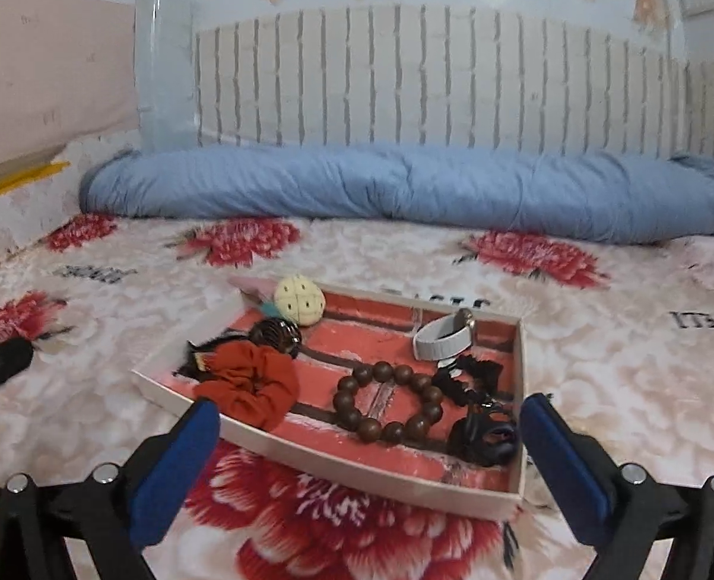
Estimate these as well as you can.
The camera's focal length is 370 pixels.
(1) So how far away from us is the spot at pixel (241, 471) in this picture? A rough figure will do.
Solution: roughly 24 centimetres
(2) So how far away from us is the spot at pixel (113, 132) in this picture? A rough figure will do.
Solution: roughly 99 centimetres
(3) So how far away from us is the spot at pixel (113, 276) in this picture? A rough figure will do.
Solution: roughly 55 centimetres
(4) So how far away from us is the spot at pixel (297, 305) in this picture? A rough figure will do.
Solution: roughly 40 centimetres
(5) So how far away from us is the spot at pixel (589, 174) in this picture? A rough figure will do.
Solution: roughly 71 centimetres
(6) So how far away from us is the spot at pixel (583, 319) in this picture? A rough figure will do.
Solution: roughly 40 centimetres
